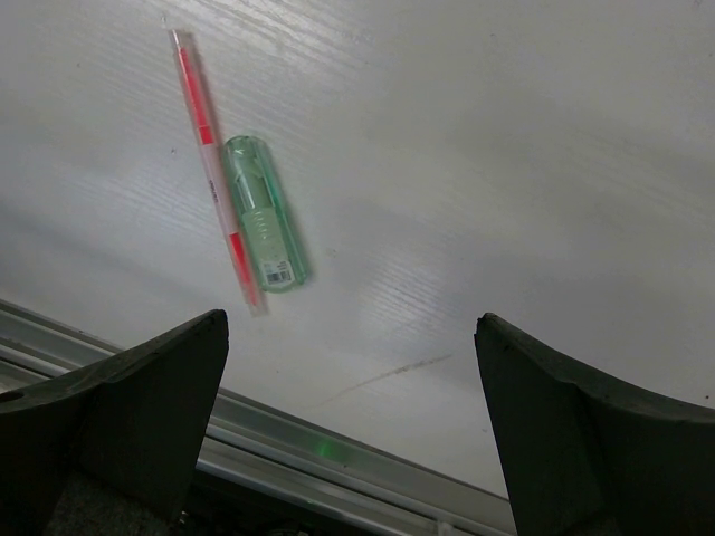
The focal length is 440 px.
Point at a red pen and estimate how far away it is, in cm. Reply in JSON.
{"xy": [194, 94], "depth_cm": 21.6}
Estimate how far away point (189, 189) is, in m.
0.237
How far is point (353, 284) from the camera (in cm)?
25.0
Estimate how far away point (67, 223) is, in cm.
25.1
